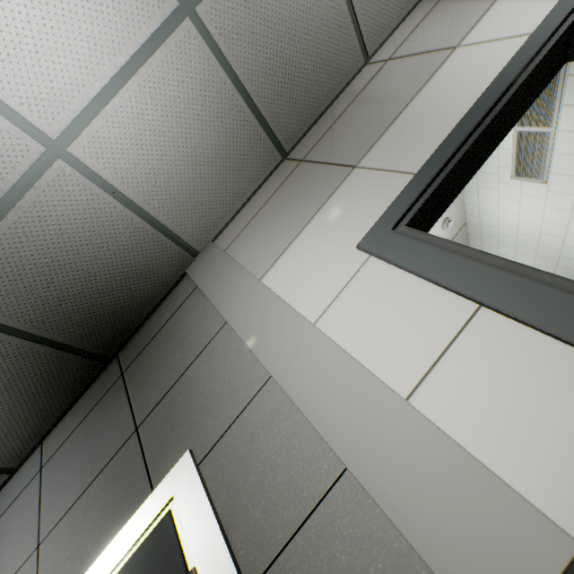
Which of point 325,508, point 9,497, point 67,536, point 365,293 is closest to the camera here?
point 325,508

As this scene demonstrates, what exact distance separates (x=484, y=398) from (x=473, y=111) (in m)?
1.36

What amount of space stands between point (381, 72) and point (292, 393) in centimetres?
230

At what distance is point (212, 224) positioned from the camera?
209 cm

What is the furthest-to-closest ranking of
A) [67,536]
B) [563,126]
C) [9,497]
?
[563,126] → [9,497] → [67,536]

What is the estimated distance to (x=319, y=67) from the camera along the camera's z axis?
2045 mm

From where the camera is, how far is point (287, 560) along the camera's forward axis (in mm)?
943

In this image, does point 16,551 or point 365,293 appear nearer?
point 365,293

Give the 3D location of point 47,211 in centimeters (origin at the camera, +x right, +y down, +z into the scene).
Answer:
(-128, -40, 153)

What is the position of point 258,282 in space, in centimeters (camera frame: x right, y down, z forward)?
(-16, -2, 163)

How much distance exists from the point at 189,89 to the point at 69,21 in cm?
56

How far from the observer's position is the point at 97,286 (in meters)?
1.83

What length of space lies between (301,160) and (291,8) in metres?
0.86

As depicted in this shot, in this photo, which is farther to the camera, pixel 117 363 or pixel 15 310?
pixel 117 363

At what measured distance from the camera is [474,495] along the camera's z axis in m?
0.76

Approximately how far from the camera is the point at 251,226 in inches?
79.1

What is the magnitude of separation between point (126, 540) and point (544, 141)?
427 cm

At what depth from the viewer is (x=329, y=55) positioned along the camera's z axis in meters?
2.05

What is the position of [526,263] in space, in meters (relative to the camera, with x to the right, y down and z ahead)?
(3.57, -0.35, 4.27)

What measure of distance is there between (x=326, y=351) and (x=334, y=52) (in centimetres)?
214

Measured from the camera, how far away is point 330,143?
6.54 ft

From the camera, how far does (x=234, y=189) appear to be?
6.81 feet

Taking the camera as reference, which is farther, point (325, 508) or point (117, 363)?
point (117, 363)
